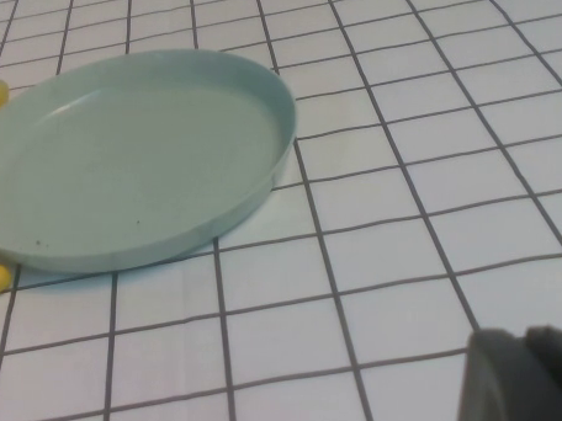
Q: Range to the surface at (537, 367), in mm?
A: about 102 millimetres
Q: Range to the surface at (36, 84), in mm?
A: about 465 millimetres
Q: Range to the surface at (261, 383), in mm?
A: about 287 millimetres
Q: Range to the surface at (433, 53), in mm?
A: about 474 millimetres
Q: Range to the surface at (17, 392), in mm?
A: about 298 millimetres
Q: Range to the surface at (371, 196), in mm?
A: about 371 millimetres
